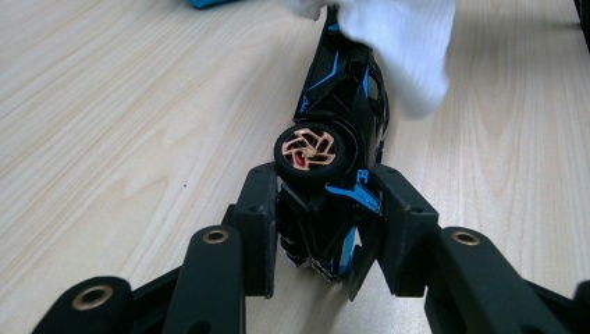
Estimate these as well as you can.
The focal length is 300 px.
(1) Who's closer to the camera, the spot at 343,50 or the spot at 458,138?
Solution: The spot at 343,50
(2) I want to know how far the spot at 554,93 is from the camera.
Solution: 20.2 cm
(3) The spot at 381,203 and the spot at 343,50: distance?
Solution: 6.4 cm
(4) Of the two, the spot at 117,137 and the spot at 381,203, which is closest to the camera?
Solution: The spot at 381,203
